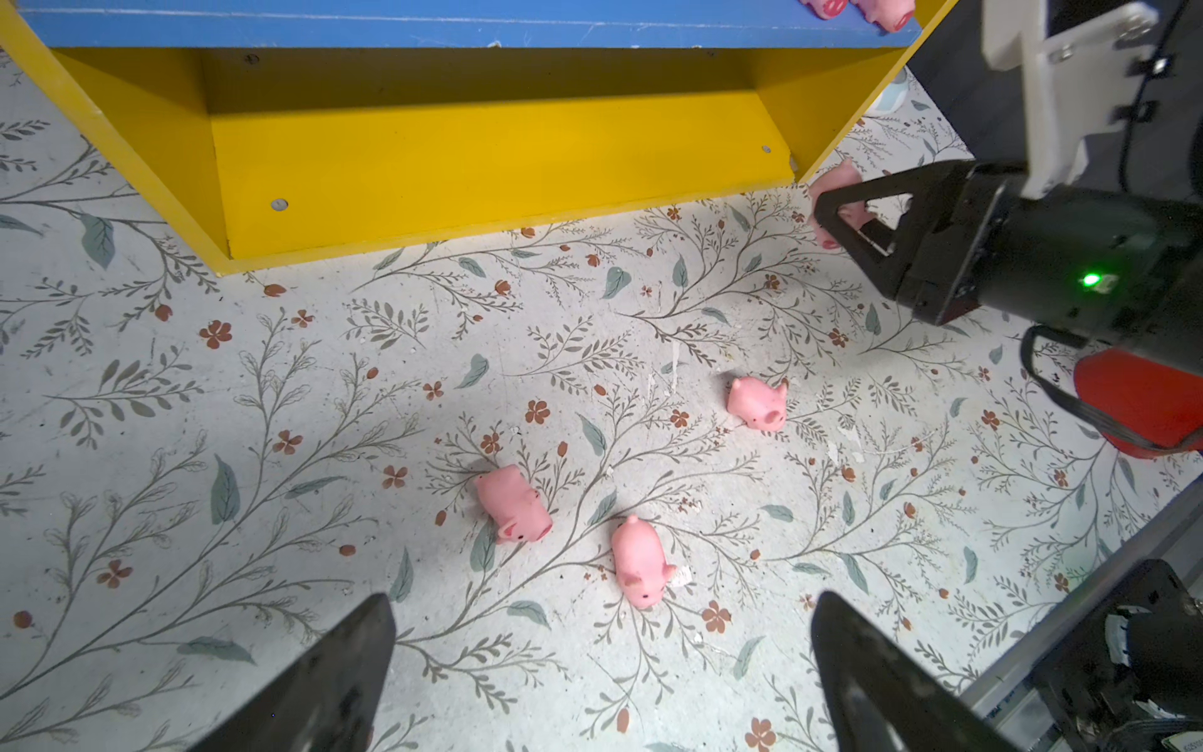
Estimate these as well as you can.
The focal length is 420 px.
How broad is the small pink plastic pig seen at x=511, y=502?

about 29 mm

